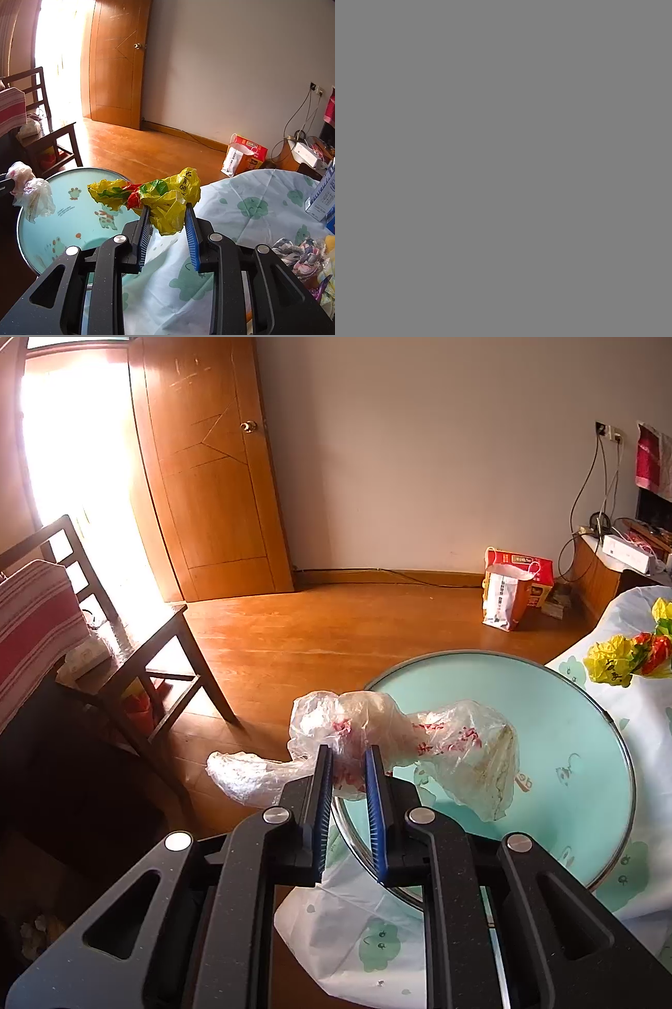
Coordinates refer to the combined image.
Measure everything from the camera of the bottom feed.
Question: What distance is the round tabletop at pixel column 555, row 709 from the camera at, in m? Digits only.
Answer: 0.23

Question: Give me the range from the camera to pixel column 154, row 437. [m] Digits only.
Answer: 1.22

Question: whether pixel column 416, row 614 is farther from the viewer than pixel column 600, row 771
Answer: Yes

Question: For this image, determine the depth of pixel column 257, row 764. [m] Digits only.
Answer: 0.13

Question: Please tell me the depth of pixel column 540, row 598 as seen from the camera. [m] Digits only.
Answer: 1.31

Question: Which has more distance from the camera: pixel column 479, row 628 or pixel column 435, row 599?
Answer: pixel column 435, row 599

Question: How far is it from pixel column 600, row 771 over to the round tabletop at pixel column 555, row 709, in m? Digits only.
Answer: 0.07

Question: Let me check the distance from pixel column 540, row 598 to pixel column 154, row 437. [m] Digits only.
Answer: 2.27

